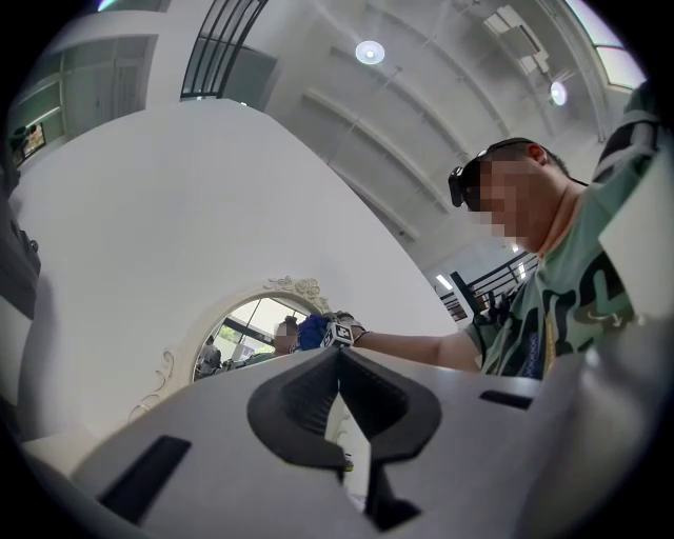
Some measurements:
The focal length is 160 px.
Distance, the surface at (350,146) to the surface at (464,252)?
around 498 centimetres

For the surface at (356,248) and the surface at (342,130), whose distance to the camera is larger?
the surface at (342,130)

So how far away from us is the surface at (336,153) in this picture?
around 411 centimetres

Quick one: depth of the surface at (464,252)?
around 450 centimetres

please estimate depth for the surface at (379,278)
around 103 centimetres

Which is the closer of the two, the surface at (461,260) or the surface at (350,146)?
the surface at (350,146)

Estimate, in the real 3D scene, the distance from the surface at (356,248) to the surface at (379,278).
around 25 centimetres

